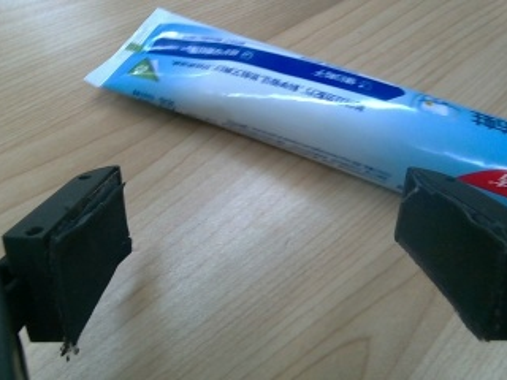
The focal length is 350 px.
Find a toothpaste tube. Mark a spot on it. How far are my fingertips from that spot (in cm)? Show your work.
Where the fingertips would meet: pixel (271, 196), depth ≈ 11.2 cm
Toothpaste tube: pixel (363, 124), depth ≈ 12.3 cm
Forward = object depth - fingertip depth = 12.3 - 11.2 = 1.1 cm
Right of the fingertips ≈ 3.4 cm
Down from the fingertips ≈ -2.6 cm
Straight-line distance = √(forward² + right² + down²) = √(1.1² + 3.4² + (-2.6)²) = 4.4 cm
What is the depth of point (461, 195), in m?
0.08
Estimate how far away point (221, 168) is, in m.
0.14
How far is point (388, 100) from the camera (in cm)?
12.4
